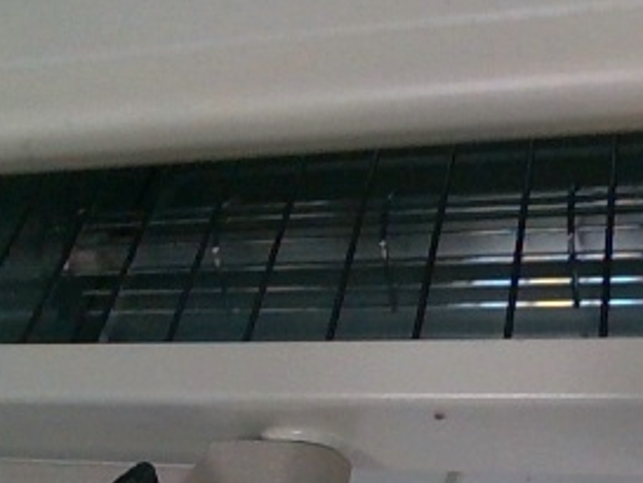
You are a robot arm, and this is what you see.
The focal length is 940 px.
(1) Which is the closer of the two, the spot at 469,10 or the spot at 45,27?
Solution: spot at 469,10
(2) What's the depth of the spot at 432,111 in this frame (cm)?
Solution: 10.9
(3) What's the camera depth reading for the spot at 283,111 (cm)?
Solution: 11.5
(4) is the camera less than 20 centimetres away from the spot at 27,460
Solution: yes
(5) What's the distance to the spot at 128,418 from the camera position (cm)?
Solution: 11.4
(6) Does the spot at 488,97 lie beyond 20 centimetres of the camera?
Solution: no
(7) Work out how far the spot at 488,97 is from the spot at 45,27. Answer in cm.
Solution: 6.8
